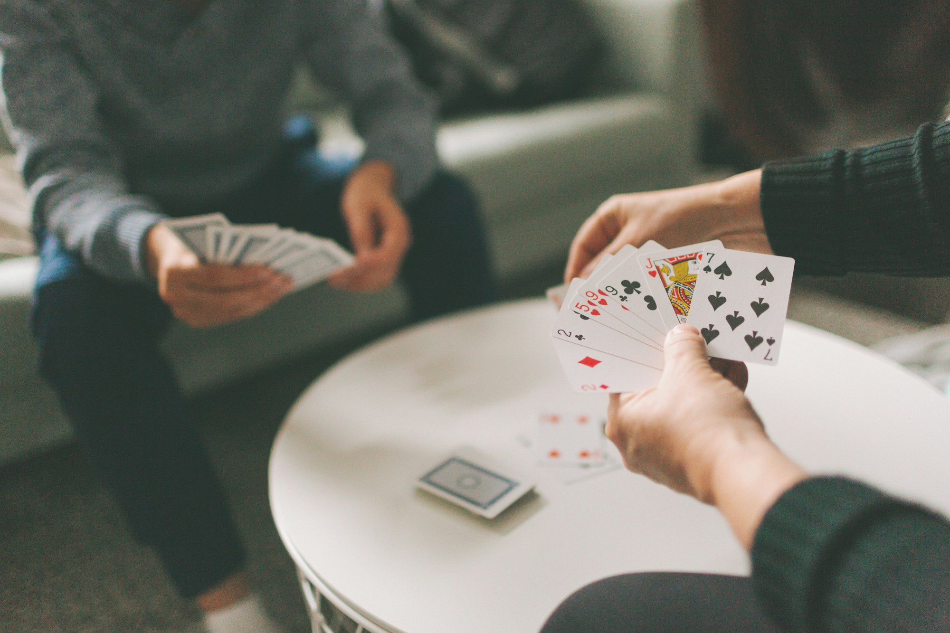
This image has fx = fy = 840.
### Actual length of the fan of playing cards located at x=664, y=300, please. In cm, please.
20.3 cm

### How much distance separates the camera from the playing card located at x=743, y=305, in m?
0.679 m

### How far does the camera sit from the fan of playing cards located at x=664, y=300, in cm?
70.8 cm

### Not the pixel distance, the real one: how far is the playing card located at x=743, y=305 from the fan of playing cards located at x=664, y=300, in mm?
64 mm

